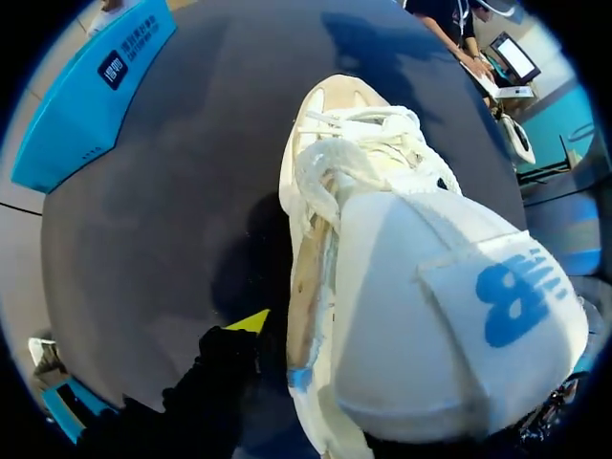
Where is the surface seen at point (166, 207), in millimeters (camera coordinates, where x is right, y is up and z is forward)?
(-131, 26, 160)

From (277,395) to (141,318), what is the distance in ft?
0.521

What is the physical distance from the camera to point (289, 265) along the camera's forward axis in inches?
6.39

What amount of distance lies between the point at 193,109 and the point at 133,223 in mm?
141

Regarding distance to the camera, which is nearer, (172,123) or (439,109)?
(172,123)

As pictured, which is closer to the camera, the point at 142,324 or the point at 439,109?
the point at 142,324

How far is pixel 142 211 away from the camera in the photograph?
0.515ft

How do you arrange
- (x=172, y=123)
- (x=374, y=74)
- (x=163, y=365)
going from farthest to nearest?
(x=374, y=74)
(x=172, y=123)
(x=163, y=365)

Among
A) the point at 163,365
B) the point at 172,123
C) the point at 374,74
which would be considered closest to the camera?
the point at 163,365

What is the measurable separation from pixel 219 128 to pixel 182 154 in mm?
46

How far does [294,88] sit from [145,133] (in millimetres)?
185

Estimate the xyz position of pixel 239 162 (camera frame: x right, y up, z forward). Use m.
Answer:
(-0.058, 0.065, 0.168)

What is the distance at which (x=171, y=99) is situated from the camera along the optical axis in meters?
0.172

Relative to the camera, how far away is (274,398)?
0.147 metres

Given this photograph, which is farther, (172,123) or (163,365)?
(172,123)

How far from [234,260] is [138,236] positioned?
4.44 inches

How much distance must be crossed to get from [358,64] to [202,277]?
0.312 metres

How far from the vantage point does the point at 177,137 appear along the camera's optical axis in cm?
16.7

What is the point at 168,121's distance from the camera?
0.168 m

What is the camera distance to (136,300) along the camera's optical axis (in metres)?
0.147

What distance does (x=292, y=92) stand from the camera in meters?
0.180

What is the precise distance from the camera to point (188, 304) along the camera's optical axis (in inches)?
5.99

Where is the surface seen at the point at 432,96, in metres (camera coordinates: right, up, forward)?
(0.187, 0.201, 0.198)
